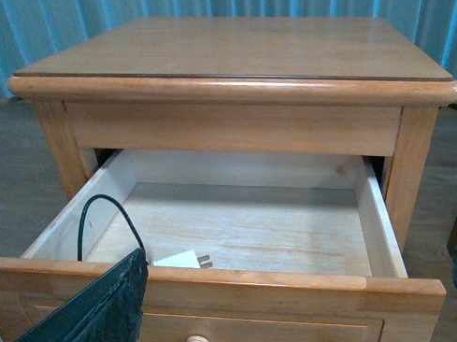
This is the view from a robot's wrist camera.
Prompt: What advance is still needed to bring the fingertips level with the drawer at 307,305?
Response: 0.113 m.

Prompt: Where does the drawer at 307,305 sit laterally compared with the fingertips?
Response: Right: 0.024 m.

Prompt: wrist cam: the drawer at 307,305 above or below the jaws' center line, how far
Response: Down: 0.150 m.

